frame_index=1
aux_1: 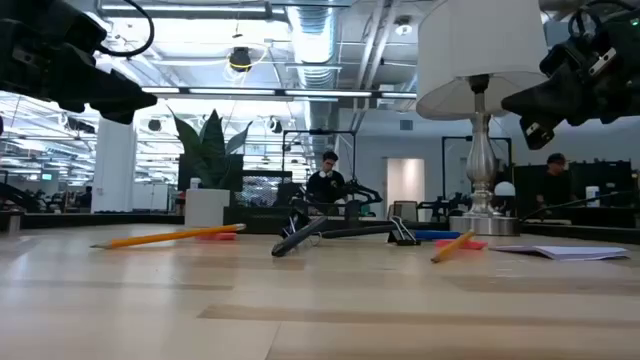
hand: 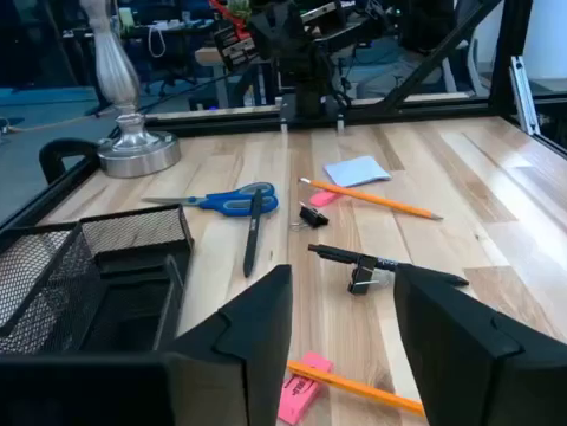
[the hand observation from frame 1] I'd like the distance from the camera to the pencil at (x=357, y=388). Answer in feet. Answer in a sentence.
The camera is 0.8 feet from the pencil at (x=357, y=388).
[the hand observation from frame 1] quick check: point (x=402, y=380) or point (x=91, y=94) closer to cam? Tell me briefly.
Point (x=402, y=380), it seems.
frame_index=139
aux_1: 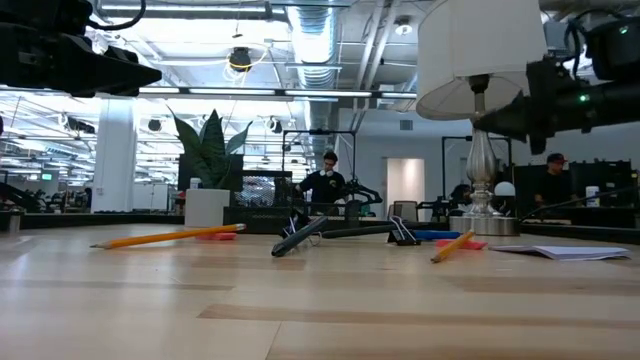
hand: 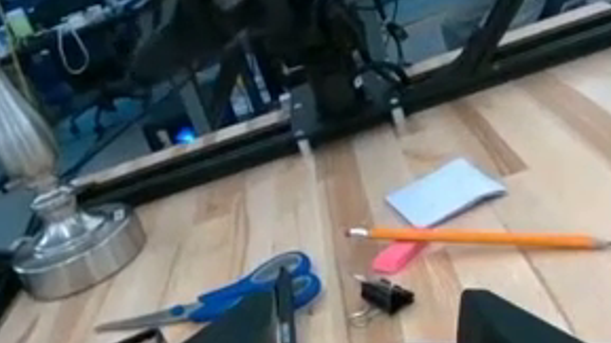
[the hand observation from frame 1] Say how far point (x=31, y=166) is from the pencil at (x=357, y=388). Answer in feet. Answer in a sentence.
That's roughly 11.8 feet.
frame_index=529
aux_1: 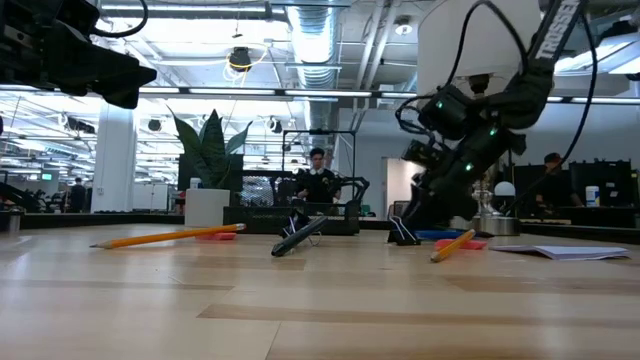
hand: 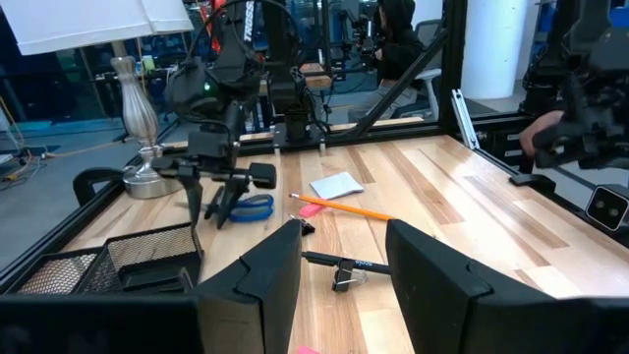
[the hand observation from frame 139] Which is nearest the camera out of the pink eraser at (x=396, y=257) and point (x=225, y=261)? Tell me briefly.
Looks like the pink eraser at (x=396, y=257).
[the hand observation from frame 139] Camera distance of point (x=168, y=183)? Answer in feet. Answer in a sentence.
The camera is 2.6 feet from point (x=168, y=183).
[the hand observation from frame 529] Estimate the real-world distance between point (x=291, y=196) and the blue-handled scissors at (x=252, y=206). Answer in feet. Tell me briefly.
Around 0.2 feet, point to point.
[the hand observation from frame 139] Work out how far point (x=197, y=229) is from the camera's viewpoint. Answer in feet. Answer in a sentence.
Its depth is about 2.2 feet.
